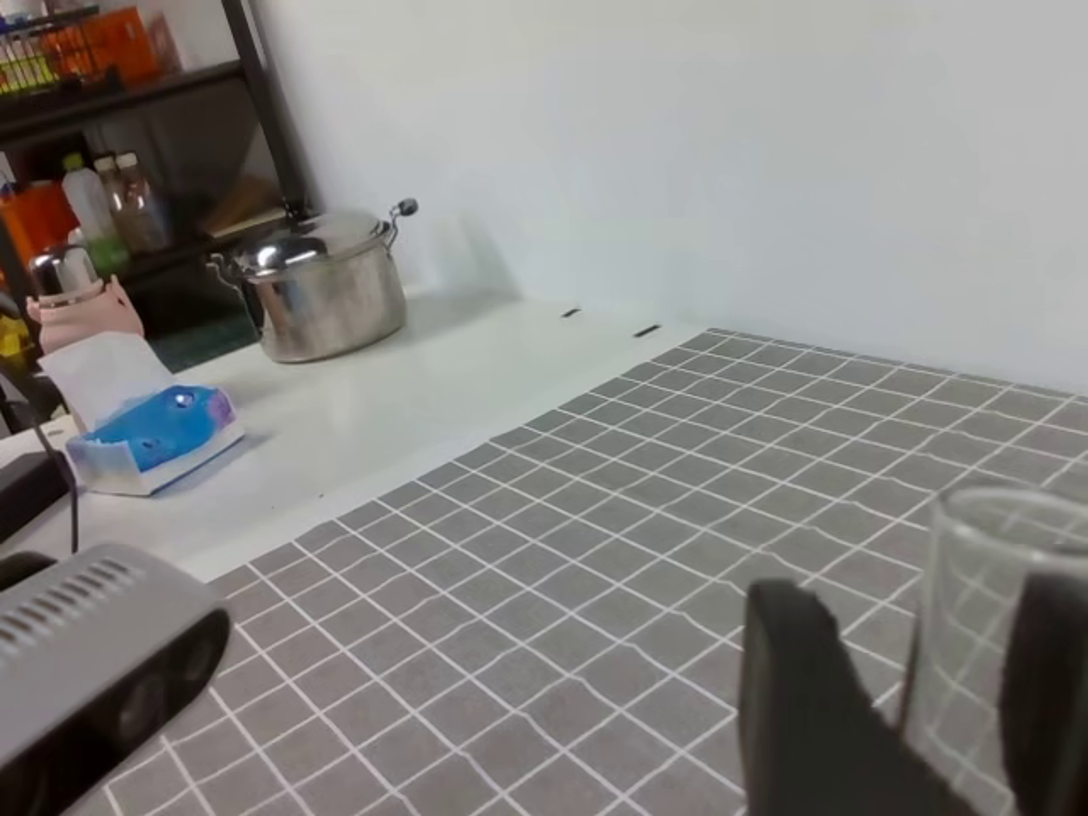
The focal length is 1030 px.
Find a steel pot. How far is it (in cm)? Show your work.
Position in the image: (318, 281)
Opposite edges: (309, 220), (344, 352)
Size in the image = sqrt((344 - 309)^2 + (352 - 220)^2) = 137 px
Real size: about 17.5 cm
Depth = focal length * real size / size in the image = 1030 * 17.5 / 137 = 131.6 cm
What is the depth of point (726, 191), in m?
0.957
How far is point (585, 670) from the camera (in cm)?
57.7
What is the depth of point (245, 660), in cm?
66.4
